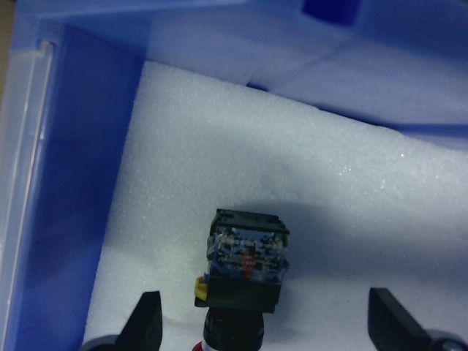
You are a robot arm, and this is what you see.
Q: From fingertips to the foam, what's the distance in centimetres? A rough figure will do. Digits only.
A: 8
